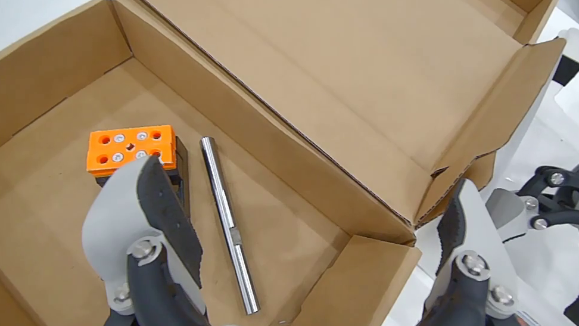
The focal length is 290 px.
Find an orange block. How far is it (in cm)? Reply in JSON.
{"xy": [112, 148], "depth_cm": 19.9}
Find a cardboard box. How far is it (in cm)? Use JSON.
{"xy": [348, 83], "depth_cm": 25.5}
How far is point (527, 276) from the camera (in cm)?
26.9
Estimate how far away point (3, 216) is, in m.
0.21
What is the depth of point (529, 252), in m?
0.28
